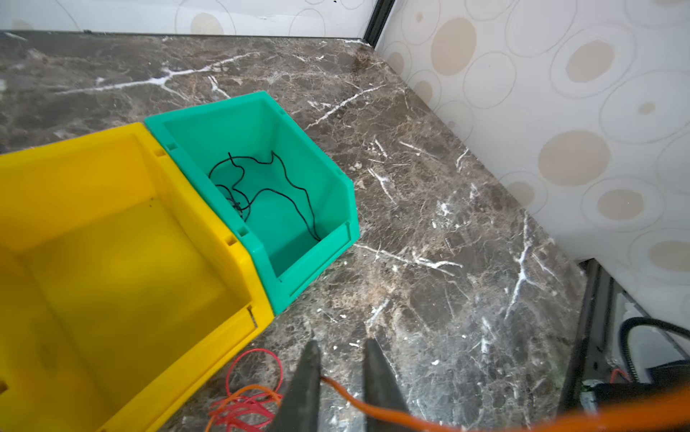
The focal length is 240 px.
**Question:** How far away from the viewer does the spot at 507,330 sit? In mm, please.
**Answer:** 328 mm

**Question:** Find the depth of the spot at 422,308. In mm, please.
**Answer:** 297 mm

**Question:** distance the spot at 499,157 and the spot at 507,330
In mm, please.
**Answer:** 388 mm

**Question:** How far is it from the spot at 438,212 over to the spot at 525,190? In mm, please.
**Answer:** 306 mm

**Question:** From where the camera sits, does the spot at 499,157 lie nearer than the spot at 580,320?
**Answer:** no

**Question:** Please give distance of the spot at 422,308 from the spot at 580,320. In mm, please.
**Answer:** 309 mm

**Question:** Depth comparison between the spot at 438,212 and the spot at 525,190: which is farther?
**Answer:** the spot at 525,190

**Question:** Camera distance of the spot at 395,196? In mm, please.
**Answer:** 378 mm

